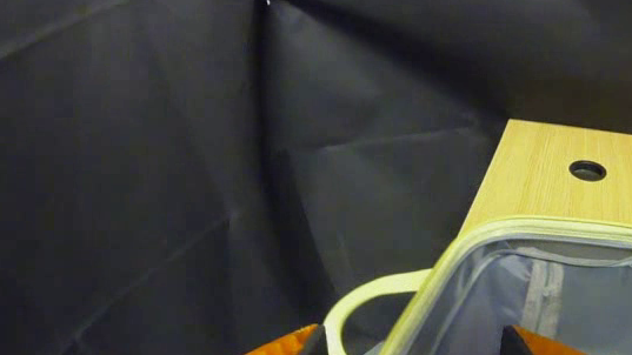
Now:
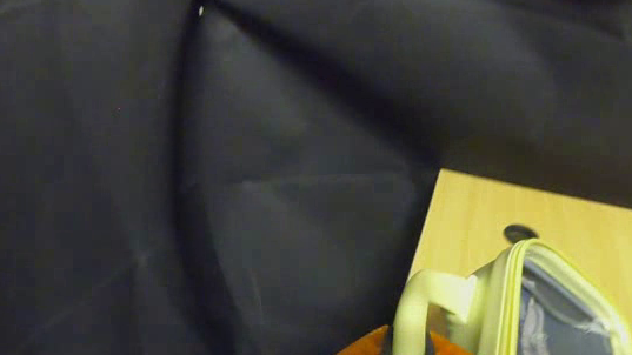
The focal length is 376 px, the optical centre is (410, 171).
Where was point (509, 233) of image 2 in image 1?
[575, 169]
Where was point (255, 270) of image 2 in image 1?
[346, 233]
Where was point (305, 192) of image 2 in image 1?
[385, 152]
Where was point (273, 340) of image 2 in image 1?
hidden
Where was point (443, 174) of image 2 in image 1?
[510, 123]
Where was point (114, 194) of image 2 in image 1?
[206, 158]
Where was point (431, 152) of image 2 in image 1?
[498, 104]
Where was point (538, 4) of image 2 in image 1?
out of view
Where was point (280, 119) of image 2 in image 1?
[353, 86]
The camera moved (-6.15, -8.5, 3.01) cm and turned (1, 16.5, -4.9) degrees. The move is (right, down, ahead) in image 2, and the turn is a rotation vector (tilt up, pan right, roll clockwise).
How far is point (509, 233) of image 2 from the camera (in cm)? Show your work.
Same point in image 1: (575, 169)
Lens distortion: too large to triangulate
Estimated depth ~ 55.5 cm
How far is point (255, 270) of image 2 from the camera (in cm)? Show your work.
Same point in image 1: (346, 233)
Lens distortion: too large to triangulate
Estimated depth ~ 71.5 cm
